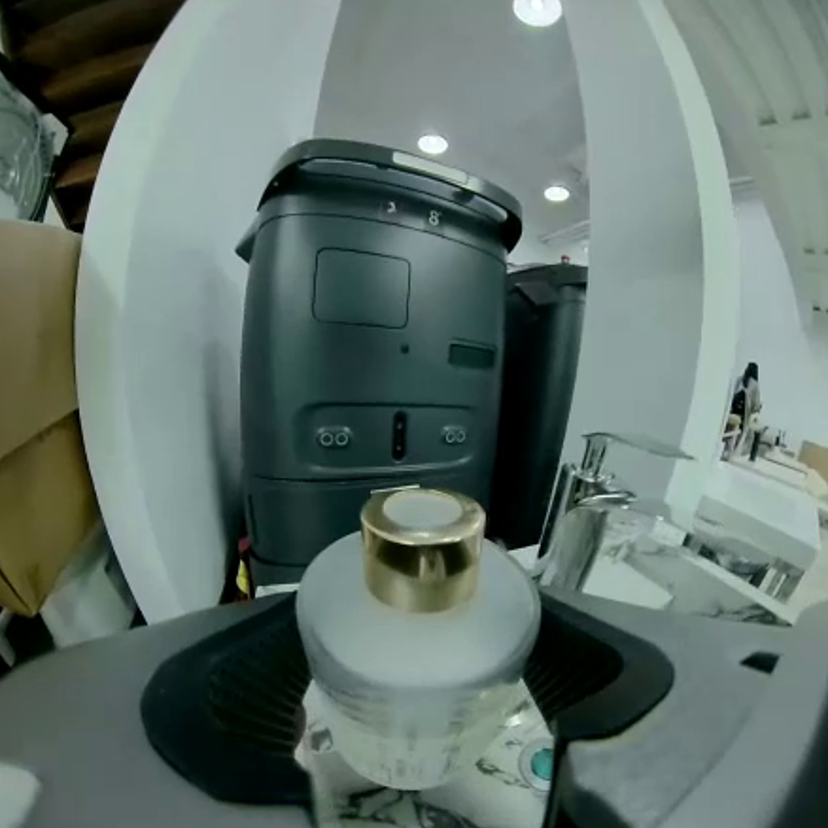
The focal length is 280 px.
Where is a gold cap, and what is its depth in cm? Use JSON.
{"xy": [424, 537], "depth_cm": 5.8}
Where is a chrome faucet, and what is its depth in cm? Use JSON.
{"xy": [583, 501], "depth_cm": 17.2}
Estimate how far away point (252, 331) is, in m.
0.423
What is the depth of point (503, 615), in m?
0.067
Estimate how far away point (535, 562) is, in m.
0.208
